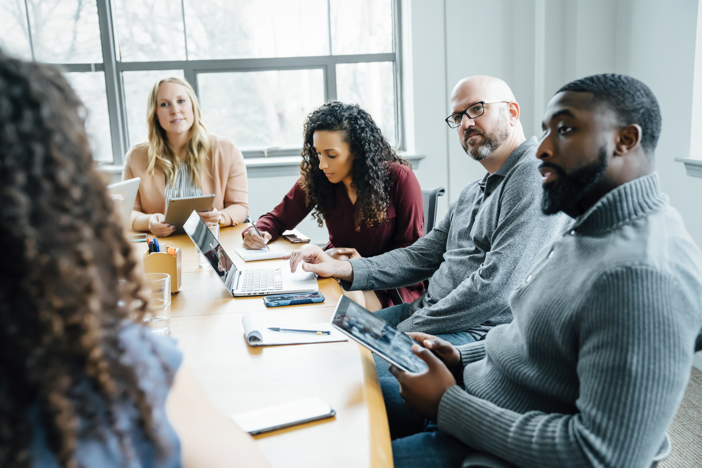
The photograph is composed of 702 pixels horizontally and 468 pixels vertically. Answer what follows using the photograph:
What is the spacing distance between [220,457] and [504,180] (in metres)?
1.13

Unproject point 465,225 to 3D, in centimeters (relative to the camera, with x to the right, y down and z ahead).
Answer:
(36, -3, 162)

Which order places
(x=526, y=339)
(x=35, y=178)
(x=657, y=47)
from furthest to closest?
(x=657, y=47), (x=526, y=339), (x=35, y=178)

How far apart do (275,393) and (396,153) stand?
1.61 metres

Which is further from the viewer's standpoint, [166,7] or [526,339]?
[166,7]

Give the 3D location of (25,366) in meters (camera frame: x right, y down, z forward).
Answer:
(-0.26, 0.11, 0.42)

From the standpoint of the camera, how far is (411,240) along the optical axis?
2066 millimetres

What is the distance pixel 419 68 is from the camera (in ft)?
11.5

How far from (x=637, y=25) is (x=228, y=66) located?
2.54 meters

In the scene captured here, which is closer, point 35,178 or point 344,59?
point 35,178

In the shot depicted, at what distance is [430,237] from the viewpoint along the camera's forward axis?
1811 millimetres

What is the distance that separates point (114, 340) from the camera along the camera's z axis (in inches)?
18.5

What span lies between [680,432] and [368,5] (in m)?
3.09

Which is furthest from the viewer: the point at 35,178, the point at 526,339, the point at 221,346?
the point at 221,346

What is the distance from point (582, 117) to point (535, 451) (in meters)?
0.55

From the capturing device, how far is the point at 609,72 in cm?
300

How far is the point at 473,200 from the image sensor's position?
1.66 meters

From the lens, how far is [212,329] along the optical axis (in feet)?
3.94

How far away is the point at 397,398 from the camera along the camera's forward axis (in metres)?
1.18

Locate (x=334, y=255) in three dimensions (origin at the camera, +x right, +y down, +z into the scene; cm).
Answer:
(-6, 8, 192)

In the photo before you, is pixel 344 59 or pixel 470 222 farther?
pixel 344 59

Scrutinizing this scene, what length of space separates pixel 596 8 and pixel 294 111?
2035 millimetres

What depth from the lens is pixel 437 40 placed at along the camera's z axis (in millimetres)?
3488
